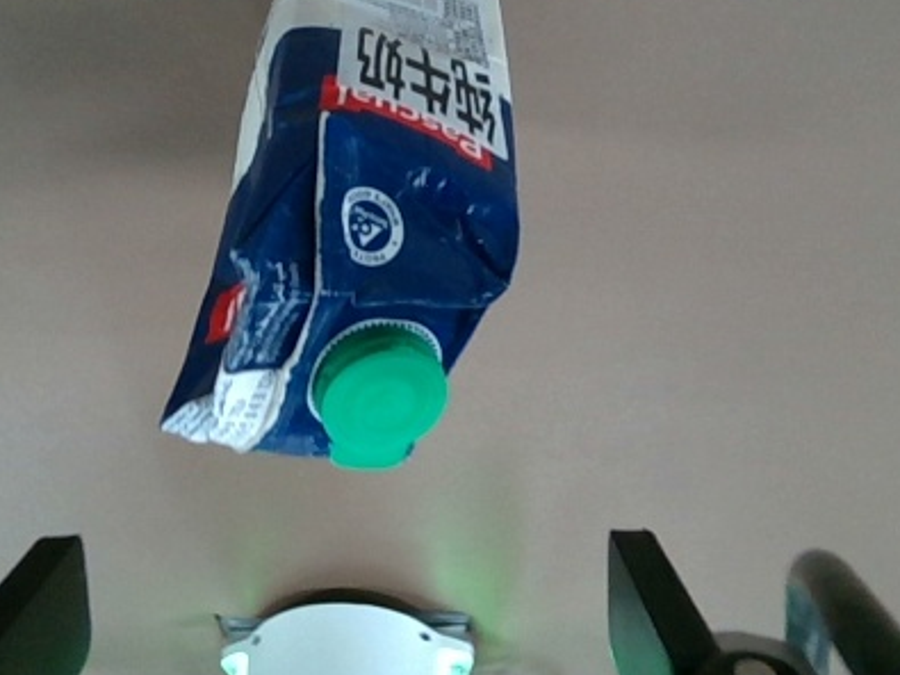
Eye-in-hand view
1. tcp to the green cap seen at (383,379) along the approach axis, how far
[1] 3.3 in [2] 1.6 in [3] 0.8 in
2
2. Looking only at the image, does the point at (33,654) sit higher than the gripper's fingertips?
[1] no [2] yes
1
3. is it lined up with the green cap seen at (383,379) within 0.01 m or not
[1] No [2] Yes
1
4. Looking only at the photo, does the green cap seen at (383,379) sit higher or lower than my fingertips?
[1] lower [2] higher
2
